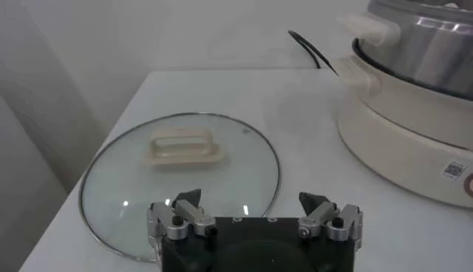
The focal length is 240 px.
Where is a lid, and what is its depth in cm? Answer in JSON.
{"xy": [186, 152], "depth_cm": 34.1}
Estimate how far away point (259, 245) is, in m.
0.136
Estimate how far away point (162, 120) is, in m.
0.453
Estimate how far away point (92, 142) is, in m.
0.781
